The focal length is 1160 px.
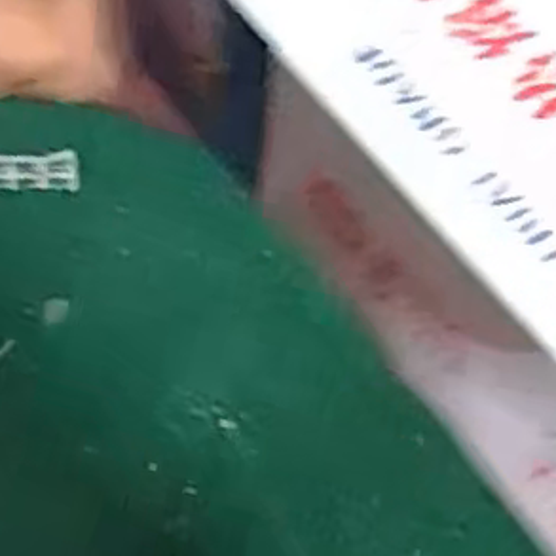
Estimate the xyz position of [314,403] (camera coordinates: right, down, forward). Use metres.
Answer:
(0.042, 0.147, 1.368)

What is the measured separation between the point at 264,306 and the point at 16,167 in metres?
0.386

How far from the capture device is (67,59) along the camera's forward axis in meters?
0.413

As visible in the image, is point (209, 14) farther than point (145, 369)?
No

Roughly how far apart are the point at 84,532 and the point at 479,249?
101.2 centimetres

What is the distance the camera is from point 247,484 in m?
1.316

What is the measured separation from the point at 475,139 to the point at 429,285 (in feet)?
0.147

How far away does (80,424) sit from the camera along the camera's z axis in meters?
1.333

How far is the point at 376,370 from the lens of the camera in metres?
1.377

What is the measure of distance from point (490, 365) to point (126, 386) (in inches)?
41.60

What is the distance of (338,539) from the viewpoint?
128.8 centimetres

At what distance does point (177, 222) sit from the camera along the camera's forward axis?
149.7cm

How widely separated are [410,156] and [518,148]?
0.031 meters

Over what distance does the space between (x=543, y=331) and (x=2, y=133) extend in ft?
4.209

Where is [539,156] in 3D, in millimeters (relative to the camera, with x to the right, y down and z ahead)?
(74, -34, 349)

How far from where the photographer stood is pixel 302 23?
1.199ft

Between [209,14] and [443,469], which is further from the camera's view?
[443,469]

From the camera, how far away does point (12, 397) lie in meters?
1.339

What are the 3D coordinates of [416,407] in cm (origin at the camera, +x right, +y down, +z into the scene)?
(15.8, 14.9, 135.2)

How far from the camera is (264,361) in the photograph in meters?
1.392
